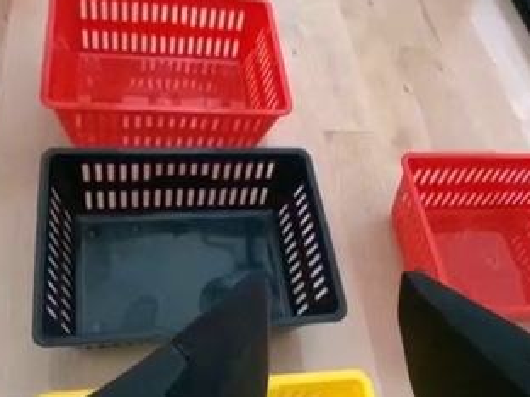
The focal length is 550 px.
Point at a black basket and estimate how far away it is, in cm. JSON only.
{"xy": [163, 221], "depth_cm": 34.8}
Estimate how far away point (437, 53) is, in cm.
50.9
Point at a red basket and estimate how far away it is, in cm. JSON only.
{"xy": [163, 58], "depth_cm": 41.9}
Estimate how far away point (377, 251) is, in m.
0.377
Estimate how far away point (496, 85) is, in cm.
50.4
